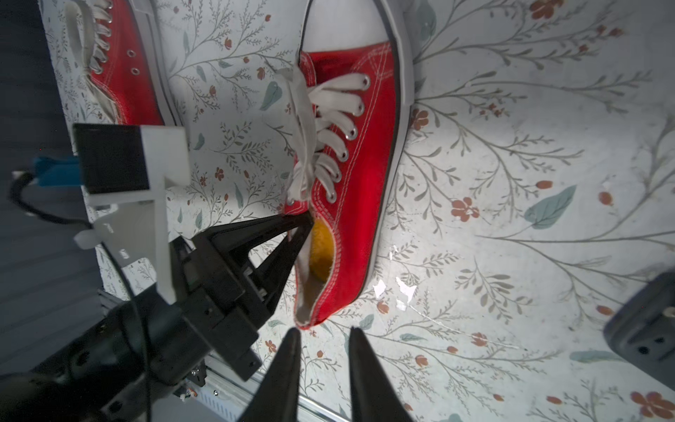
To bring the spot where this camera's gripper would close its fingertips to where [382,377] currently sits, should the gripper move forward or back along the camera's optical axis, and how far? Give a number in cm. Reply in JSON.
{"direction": "back", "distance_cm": 2.7}

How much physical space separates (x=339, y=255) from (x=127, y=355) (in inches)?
5.57

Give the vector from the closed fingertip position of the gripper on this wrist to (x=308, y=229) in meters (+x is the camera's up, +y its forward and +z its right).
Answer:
(0.033, 0.105, -0.016)

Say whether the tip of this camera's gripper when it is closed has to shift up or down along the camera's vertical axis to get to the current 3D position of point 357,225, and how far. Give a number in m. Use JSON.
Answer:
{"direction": "up", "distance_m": 0.036}

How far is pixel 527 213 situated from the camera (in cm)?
16.8

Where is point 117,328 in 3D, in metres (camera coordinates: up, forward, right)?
(-0.067, 0.138, -0.122)

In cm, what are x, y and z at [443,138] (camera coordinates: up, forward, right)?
(4.9, 18.4, 9.1)

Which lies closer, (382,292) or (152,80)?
(382,292)

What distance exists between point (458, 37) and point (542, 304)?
0.624 feet

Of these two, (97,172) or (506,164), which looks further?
(506,164)

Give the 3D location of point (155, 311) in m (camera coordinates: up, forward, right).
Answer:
(-0.059, 0.143, -0.104)

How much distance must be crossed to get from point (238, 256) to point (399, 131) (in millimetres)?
148

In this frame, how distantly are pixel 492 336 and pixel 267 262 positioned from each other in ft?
0.628

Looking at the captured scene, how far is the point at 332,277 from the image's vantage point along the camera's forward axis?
0.599 ft

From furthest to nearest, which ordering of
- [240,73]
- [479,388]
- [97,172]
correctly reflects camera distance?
[240,73] → [479,388] → [97,172]

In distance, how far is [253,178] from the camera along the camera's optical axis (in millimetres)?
283

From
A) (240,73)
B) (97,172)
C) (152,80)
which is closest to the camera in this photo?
(97,172)

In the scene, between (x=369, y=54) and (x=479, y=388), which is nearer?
(x=369, y=54)

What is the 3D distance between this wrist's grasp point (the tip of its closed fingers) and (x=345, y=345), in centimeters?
19.5

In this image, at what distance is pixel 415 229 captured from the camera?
0.206 m

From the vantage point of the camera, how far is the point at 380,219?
0.684 feet

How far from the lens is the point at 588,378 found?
0.169 m

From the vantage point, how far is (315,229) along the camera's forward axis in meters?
0.204

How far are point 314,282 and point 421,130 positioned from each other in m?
0.149

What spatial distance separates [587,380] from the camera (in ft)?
0.556

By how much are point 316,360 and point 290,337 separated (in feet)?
0.811

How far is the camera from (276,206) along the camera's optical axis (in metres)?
0.274
